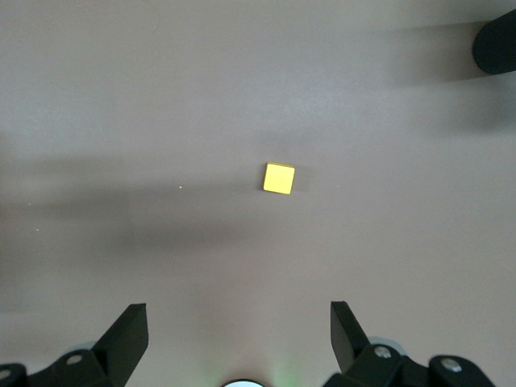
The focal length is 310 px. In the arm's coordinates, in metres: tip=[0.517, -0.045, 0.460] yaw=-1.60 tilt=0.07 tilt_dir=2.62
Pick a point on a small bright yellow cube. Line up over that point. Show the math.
Small bright yellow cube: pixel (278, 181)
Spot straight below the gripper: (259, 184)
Offset right in the image ≈ 0.037 m
Offset up in the image ≈ 0.011 m
Image right, in the arm's axes = (cos(yaw), sin(yaw)) = (cos(-1.60), sin(-1.60)) = (-0.029, -1.000)
Image up, in the arm's axes = (-sin(yaw), cos(yaw)) = (1.000, -0.029)
Move = offset right * image right + offset up * image up = 0.037 * (-0.029, -1.000) + 0.011 * (1.000, -0.029) = (0.010, -0.037) m
New position = tip + move = (0.517, -0.045) + (0.010, -0.037) = (0.527, -0.082) m
Length of the move = sqrt(0.010^2 + (-0.037)^2) = 0.038 m
Already lined up (within 0.02 m)? 0.038 >= 0.02, so no
